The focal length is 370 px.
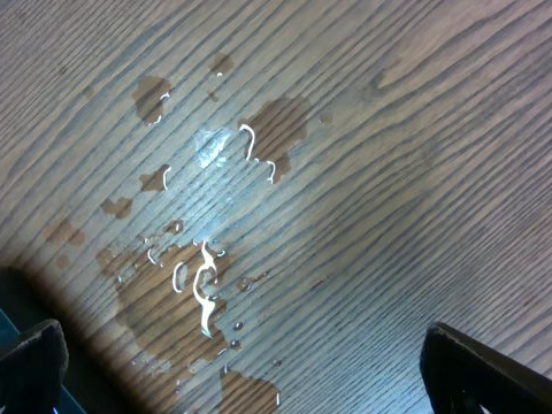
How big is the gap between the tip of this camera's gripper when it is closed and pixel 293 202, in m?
0.140

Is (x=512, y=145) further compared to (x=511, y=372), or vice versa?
(x=512, y=145)

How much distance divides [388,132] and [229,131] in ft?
0.311

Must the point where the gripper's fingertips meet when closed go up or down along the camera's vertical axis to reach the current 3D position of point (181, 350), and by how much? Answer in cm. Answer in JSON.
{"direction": "down", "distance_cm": 5.5}

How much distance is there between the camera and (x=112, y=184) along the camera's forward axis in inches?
8.99

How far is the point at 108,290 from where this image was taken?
0.750 feet

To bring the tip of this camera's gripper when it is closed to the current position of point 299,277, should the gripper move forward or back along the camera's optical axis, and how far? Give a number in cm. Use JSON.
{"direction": "forward", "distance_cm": 13.4}

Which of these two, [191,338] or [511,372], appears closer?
[511,372]

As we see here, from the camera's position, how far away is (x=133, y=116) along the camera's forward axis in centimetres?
22.8

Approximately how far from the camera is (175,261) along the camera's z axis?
22.8cm

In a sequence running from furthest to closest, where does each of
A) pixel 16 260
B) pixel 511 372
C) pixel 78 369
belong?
pixel 16 260 > pixel 78 369 > pixel 511 372

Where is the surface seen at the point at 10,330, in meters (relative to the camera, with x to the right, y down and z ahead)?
(-0.172, 0.080, 0.225)

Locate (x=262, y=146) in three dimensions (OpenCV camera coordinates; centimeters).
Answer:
(-0.9, -3.7, 22.8)

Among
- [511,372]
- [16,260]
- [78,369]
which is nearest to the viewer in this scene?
[511,372]

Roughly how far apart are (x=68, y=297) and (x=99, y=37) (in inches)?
6.64

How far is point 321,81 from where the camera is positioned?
22.7 centimetres

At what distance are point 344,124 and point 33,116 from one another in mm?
198

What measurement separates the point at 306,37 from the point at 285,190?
94mm

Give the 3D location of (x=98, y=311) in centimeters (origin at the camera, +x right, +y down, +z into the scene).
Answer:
(-11.4, 6.7, 22.9)

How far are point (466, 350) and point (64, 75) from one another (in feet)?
0.842

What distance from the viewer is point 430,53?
22.7 cm

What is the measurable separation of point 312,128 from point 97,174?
0.453 feet

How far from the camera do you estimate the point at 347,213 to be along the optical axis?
0.748 feet

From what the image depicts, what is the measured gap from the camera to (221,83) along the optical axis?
0.747ft

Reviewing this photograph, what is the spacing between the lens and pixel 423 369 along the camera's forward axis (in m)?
0.099

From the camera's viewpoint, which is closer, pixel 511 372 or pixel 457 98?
pixel 511 372

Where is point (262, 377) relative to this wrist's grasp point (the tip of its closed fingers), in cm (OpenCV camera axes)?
(0.1, 7.0, 13.4)
